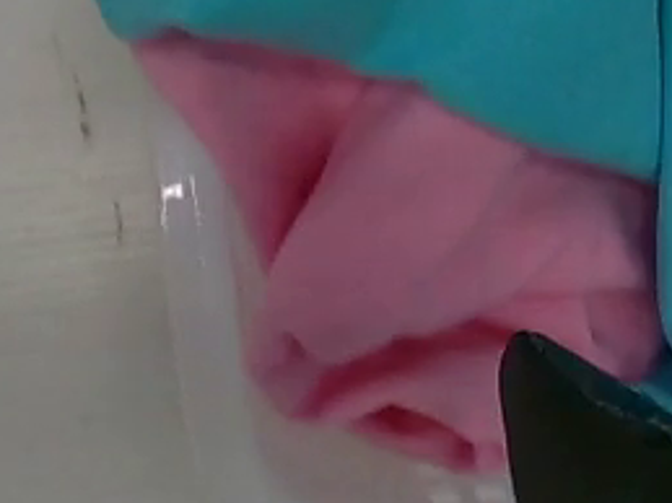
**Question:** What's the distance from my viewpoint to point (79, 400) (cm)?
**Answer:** 30.9cm

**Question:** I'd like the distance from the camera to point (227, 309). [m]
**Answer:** 0.211m

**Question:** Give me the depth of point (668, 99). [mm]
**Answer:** 234mm

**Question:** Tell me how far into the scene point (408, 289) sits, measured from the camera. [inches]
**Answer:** 8.5in

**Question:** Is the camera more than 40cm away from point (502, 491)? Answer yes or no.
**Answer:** No

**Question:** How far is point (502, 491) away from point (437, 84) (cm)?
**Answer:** 9.1cm

